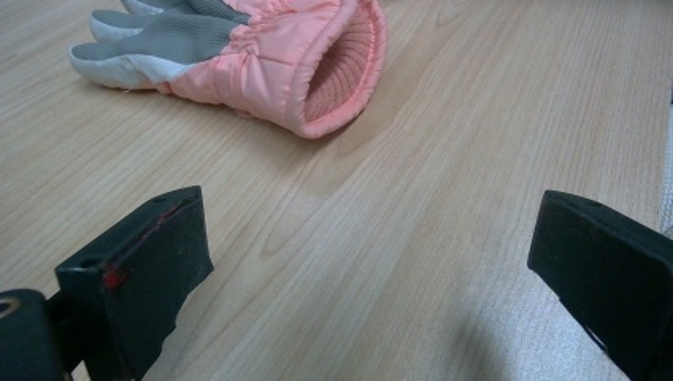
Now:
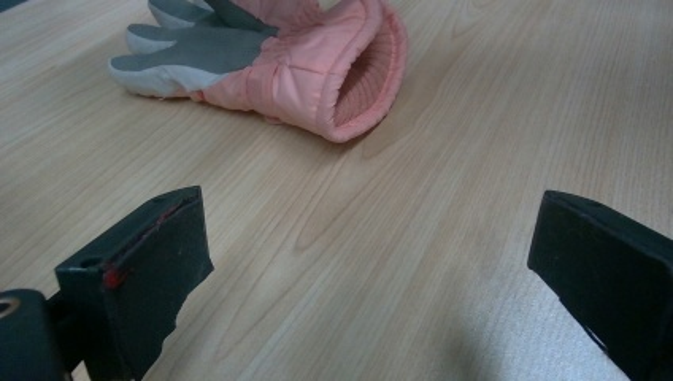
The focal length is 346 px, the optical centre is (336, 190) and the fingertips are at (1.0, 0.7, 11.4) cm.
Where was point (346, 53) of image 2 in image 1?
[318, 42]
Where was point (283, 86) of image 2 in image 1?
[251, 78]
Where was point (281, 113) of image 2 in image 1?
[251, 107]
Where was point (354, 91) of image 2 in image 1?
[329, 83]
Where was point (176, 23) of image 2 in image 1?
[144, 9]
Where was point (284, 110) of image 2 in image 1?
[253, 104]
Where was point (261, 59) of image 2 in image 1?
[229, 48]
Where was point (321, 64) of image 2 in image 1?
[291, 54]
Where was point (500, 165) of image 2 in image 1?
[482, 163]
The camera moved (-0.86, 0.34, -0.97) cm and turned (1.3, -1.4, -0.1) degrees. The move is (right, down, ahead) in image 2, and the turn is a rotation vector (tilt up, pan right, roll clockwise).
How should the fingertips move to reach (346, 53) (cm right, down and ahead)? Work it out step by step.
Match in image 1: (318, 42)
Lens distortion: small
With the camera's turn undone = (318, 42) rotated by (-1.3, 1.4, 0.1) degrees = (327, 51)
Shift in x = 327 - 346 = -19 px
Pixels from centre = 327 - 336 = -9 px
Depth = (focal length · move right - pixels from centre · move ahead) / shift = (346 · (-0.86) - (-9) · (-0.97)) / (-19) = (-297.56 - 8.73) / (-19) = -306.29 / (-19) = 16.1 cm
Right of the camera = (x - centre x) · depth / focal length = (346 - 336) · 16.1 / 346 = 0.5 cm
Down from the camera = (y - centre y) · depth / focal length = (53 - 190) · 16.1 / 346 = -6.4 cm
From the fingertips = (right, down, depth) - fingertips = (0.5, -6.4, 16.1) - (1.0, 0.7, 11.4) = (-0.5, -7.1, 4.7) cm
Between the fingers? no
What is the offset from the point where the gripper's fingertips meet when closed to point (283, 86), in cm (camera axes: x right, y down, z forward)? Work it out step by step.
Match in image 1: (251, 78)
Lens distortion: small
With the camera's turn undone = (251, 78) rotated by (-1.3, 1.4, 0.1) degrees = (261, 87)
Shift in x = 261 - 283 = -22 px
Pixels from centre = 261 - 336 = -75 px
Depth = (focal length · move right - pixels from centre · move ahead) / shift = (346 · (-0.86) - (-75) · (-0.97)) / (-22) = (-297.56 - 72.75) / (-22) = -370.31 / (-22) = 16.8 cm
Right of the camera = (x - centre x) · depth / focal length = (283 - 336) · 16.8 / 346 = -2.6 cm
Down from the camera = (y - centre y) · depth / focal length = (86 - 190) · 16.8 / 346 = -5.0 cm
From the fingertips = (right, down, depth) - fingertips = (-2.6, -5.0, 16.8) - (1.0, 0.7, 11.4) = (-3.6, -5.7, 5.4) cm
Between the fingers? no
